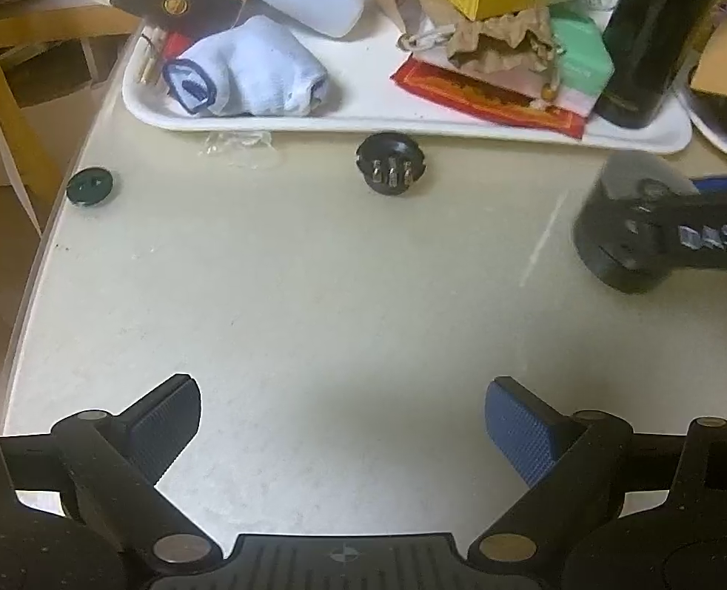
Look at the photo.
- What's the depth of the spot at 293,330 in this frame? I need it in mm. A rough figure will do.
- Roughly 271 millimetres.
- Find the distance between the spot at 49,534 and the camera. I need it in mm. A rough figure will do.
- Somewhere near 58 millimetres.
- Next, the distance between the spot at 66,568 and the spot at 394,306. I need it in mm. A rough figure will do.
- Somewhere around 238 millimetres.
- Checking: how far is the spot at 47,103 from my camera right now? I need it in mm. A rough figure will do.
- The spot at 47,103 sits about 672 millimetres away.
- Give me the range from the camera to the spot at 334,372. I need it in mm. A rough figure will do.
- That's 262 millimetres.
